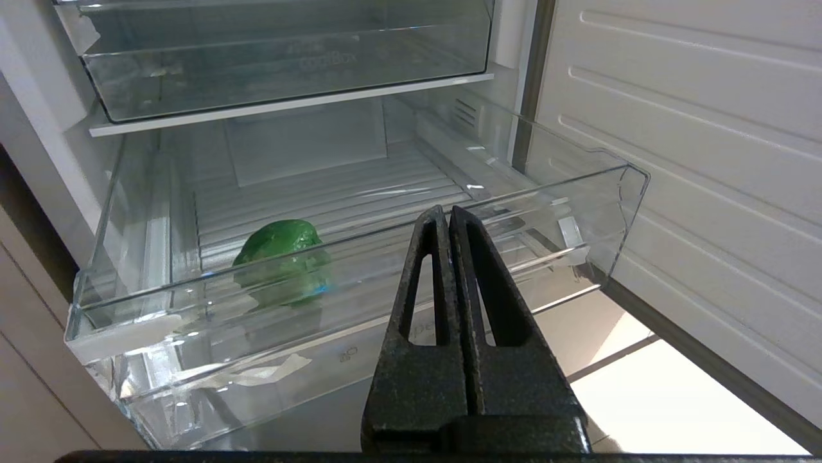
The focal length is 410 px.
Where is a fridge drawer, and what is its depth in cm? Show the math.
Location: (183, 55)
Edges: (82, 61), (486, 61)
Size in the image = 486 − 82 = 404 px
Real size ≈ 38.1 cm
Depth = focal length × real size / size in the image = 410 × 38.1 / 404 = 38.7 cm
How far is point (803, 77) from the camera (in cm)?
26.4
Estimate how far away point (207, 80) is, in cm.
38.8
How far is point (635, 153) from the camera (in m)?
0.37
